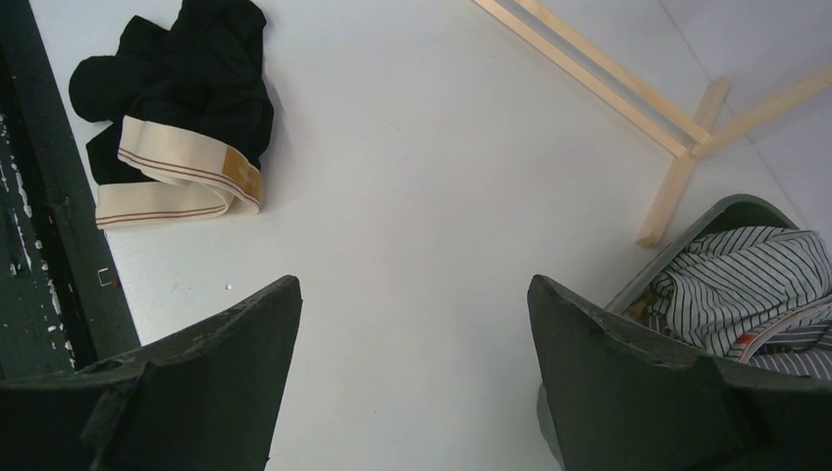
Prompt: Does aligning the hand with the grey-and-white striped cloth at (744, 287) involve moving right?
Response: yes

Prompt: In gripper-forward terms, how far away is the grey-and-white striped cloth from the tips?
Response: 108 mm more.

